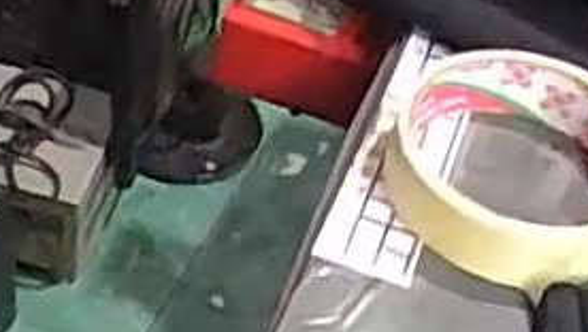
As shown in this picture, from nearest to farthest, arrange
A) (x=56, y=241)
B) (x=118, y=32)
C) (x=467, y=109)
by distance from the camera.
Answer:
(x=467, y=109) < (x=56, y=241) < (x=118, y=32)

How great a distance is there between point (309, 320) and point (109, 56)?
119.3cm

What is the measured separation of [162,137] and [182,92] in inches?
2.47

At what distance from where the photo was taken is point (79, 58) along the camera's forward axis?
153.1cm

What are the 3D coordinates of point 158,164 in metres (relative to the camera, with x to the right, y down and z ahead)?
(-0.176, -0.002, 1.614)

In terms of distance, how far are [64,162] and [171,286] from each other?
21.7 centimetres

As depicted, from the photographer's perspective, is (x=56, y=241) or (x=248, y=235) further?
(x=248, y=235)

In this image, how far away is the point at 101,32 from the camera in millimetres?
1516

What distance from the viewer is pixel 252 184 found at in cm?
165.2

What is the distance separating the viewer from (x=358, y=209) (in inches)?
16.52

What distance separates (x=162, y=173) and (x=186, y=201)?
0.051 meters

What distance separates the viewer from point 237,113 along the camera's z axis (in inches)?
64.72

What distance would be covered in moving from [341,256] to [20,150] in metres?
1.063

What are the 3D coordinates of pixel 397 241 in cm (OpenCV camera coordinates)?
(3.3, 2.5, 40.8)

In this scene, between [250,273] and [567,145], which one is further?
[250,273]

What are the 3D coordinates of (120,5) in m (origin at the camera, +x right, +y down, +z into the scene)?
(-0.209, -0.194, 1.496)

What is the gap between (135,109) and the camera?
158.0cm

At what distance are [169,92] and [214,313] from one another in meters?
0.293

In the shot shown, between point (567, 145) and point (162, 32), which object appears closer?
point (567, 145)

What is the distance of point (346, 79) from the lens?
505mm

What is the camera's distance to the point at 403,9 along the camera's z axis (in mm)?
497

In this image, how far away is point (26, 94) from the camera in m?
1.485

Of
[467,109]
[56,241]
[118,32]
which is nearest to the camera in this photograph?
[467,109]
